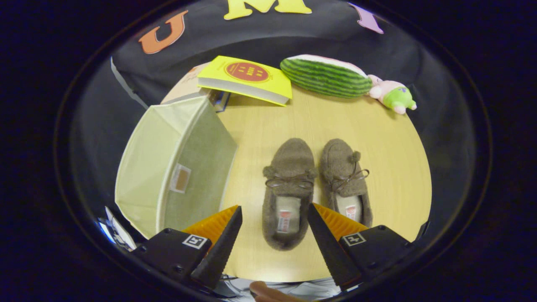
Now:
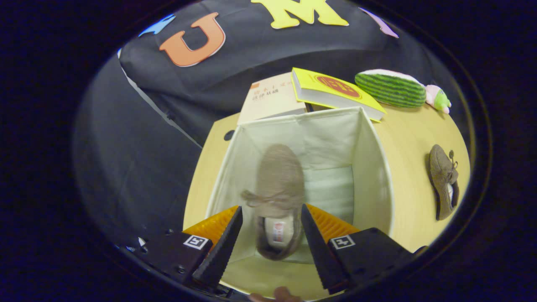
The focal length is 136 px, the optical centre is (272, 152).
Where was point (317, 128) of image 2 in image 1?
[181, 111]
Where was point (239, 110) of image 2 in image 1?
hidden
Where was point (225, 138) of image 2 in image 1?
hidden
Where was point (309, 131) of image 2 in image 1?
[178, 112]
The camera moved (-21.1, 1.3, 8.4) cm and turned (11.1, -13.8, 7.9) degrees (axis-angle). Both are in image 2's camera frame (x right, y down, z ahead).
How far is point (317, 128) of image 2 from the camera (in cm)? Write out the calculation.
In image 1: (181, 111)
Lens distortion: too large to triangulate
Estimated depth: about 19.7 cm
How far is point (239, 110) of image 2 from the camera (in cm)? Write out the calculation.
In image 1: hidden, so can't triangulate
Estimated depth: about 62.7 cm
